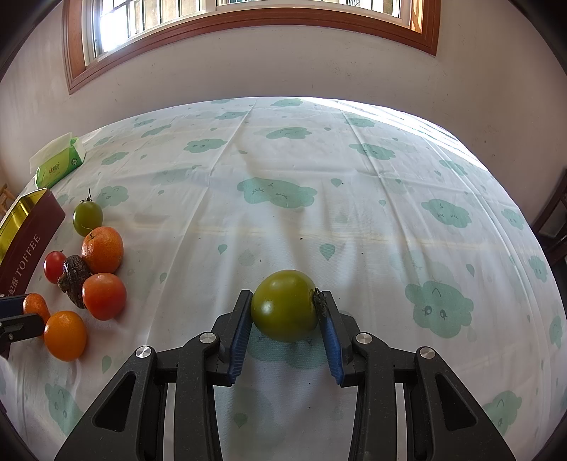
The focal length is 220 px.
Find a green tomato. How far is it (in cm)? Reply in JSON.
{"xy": [282, 309], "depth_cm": 9.6}
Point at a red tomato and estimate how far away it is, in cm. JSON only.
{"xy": [103, 290], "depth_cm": 10.0}
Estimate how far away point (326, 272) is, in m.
0.143
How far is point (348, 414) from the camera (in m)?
0.084
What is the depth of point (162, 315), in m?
0.119
